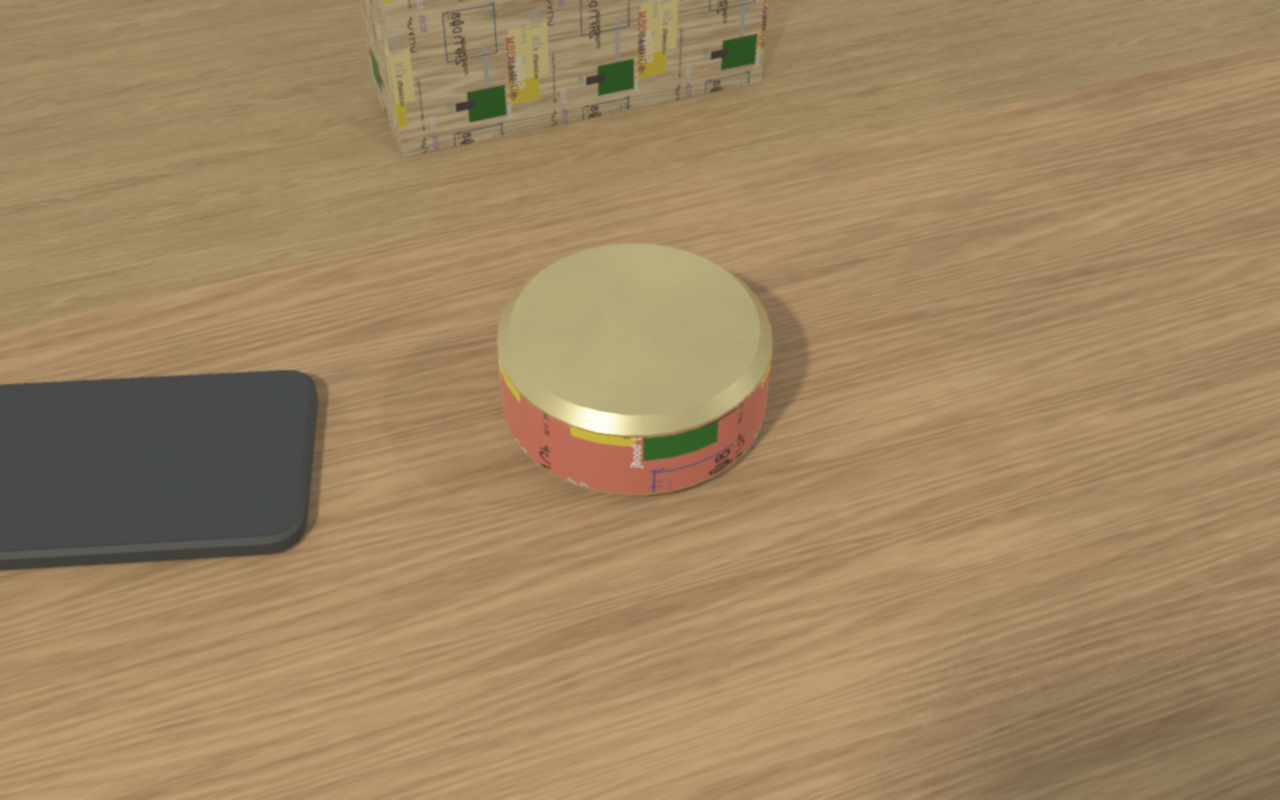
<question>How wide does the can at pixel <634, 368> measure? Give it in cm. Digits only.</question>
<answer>8.1</answer>
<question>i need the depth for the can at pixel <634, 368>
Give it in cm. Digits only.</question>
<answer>43.6</answer>
